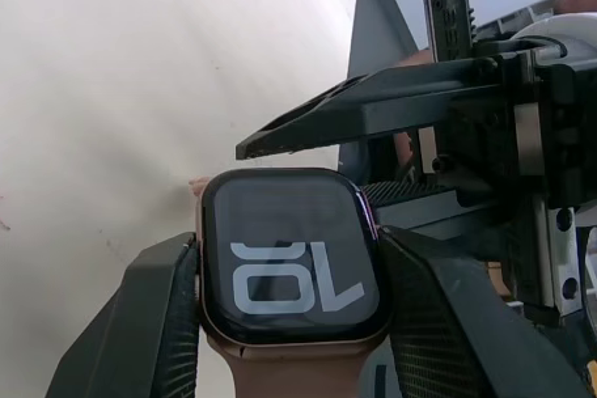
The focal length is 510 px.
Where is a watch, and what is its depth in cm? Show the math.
Location: (293, 300)
Opposite edges: (208, 341), (382, 337)
Span in the image = sqrt((382 - 208)^2 + (341 - 337)^2) = 174 px
Real span: about 2.8 cm
Depth = focal length * real span / span in the image = 510 * 2.8 / 174 = 8.2 cm
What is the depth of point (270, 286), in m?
0.088
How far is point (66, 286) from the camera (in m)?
0.151
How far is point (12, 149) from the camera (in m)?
0.150
